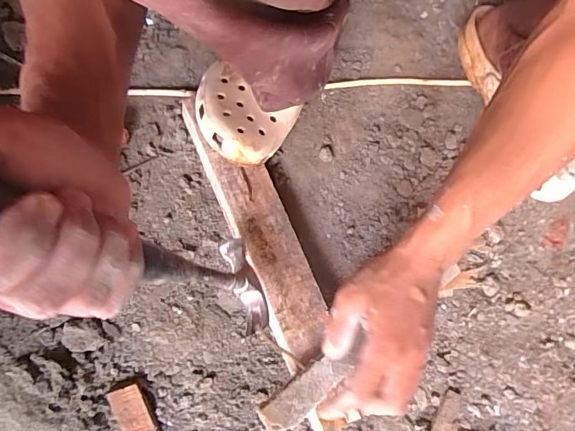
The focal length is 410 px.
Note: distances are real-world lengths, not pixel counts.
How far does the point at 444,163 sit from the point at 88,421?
509 mm

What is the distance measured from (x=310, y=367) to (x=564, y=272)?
359 millimetres

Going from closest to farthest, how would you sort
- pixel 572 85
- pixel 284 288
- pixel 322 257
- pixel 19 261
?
pixel 19 261 < pixel 572 85 < pixel 284 288 < pixel 322 257

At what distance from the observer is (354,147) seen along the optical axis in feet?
1.712

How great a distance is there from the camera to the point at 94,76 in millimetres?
263

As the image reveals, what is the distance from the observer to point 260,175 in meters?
0.466

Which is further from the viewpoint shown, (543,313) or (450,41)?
(450,41)

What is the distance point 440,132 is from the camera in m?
0.535

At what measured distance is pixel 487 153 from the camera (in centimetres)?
28.4

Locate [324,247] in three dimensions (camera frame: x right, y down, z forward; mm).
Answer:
(46, 40, 500)

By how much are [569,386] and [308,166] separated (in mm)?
414

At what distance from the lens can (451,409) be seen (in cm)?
46.1

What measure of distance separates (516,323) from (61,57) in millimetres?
535

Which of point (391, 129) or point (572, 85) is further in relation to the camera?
point (391, 129)

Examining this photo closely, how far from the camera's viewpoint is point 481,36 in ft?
1.700

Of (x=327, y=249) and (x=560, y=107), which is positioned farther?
(x=327, y=249)

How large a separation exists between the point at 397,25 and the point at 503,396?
0.479m

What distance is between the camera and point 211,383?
456mm

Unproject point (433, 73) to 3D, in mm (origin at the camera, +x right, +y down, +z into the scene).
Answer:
(193, -186, 546)

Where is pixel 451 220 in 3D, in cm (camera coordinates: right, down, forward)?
(12.4, 0.4, 30.7)

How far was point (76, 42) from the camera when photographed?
267mm

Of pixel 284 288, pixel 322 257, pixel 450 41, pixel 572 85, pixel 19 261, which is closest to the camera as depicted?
pixel 19 261

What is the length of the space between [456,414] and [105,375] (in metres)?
0.397
